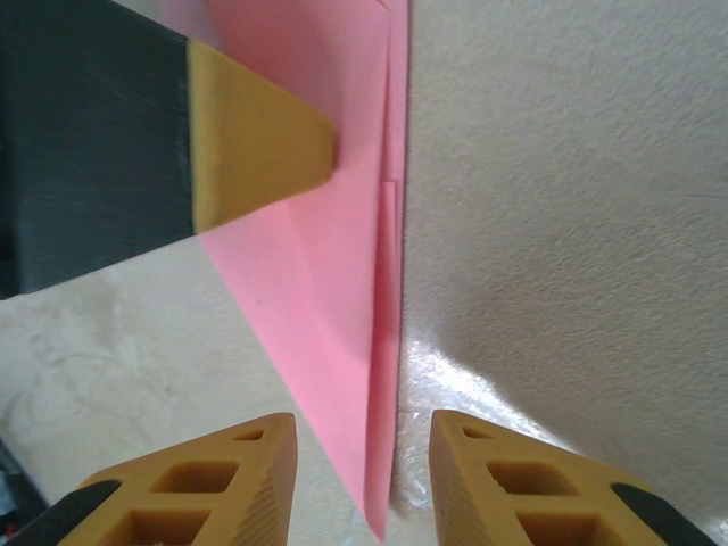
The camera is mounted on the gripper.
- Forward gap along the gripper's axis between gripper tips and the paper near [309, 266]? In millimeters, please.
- 48 millimeters
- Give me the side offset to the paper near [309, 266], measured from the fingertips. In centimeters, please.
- 1.6 centimeters to the left
